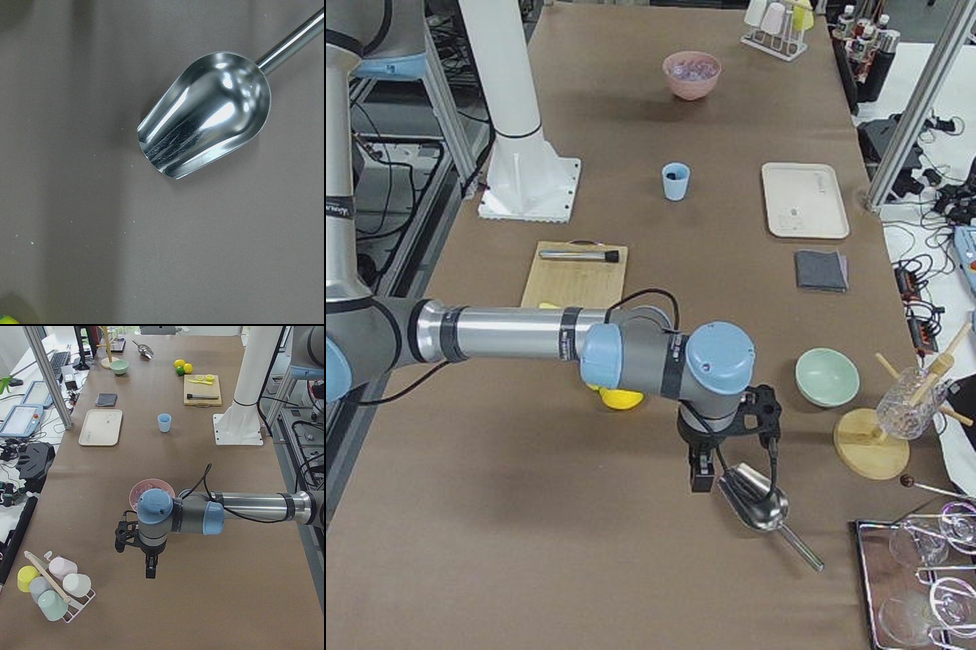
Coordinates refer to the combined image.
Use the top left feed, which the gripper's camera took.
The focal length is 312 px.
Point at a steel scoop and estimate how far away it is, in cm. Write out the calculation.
Position in the image: (207, 114)
Endpoints: (215, 53), (270, 108)
Size in pixels = sqrt((270 - 215)^2 + (108 - 53)^2) = 78 px
True size: about 7.9 cm
Distance from the camera = focal length * true size / size in pixels = 312 * 7.9 / 78 = 31.6 cm
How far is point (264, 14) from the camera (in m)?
0.346
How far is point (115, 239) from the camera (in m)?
0.352
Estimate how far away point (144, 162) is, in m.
0.350
